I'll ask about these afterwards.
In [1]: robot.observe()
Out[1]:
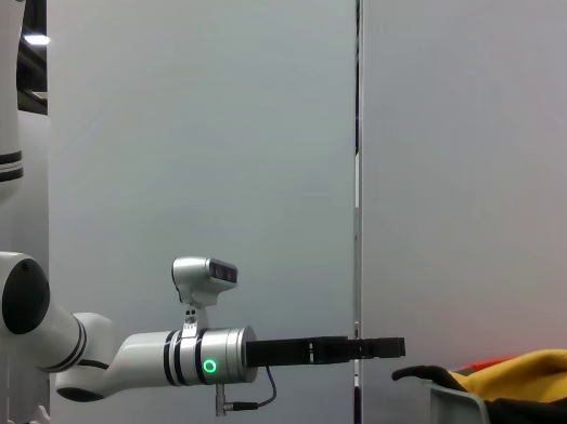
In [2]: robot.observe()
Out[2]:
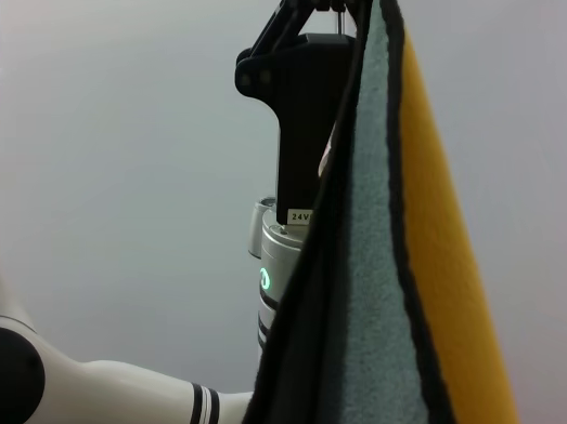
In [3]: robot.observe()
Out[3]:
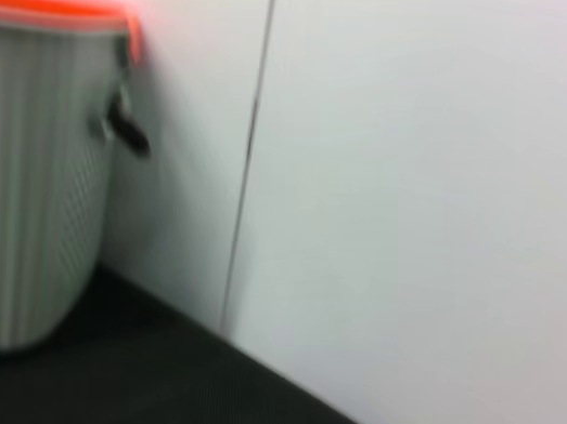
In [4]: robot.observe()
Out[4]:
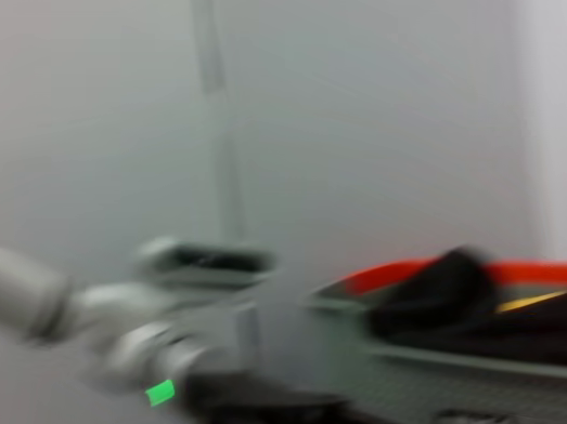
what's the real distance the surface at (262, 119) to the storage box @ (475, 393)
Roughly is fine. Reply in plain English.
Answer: It comes to 16 in.
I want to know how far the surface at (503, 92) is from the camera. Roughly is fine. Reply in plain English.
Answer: 32 in from the camera.
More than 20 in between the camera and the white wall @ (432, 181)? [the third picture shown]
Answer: No
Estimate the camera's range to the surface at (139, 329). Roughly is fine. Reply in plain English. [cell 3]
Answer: About 18 in from the camera.
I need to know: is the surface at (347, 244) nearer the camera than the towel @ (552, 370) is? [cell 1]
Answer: No
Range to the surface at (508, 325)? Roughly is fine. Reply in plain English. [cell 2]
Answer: About 25 in from the camera.
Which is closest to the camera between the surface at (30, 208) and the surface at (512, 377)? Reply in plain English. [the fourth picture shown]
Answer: Going with the surface at (512, 377).
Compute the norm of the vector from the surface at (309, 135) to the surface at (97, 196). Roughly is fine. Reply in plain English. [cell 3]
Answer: My estimate is 7 in.
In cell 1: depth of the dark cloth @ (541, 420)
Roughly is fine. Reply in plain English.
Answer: The dark cloth @ (541, 420) sits about 21 in away.
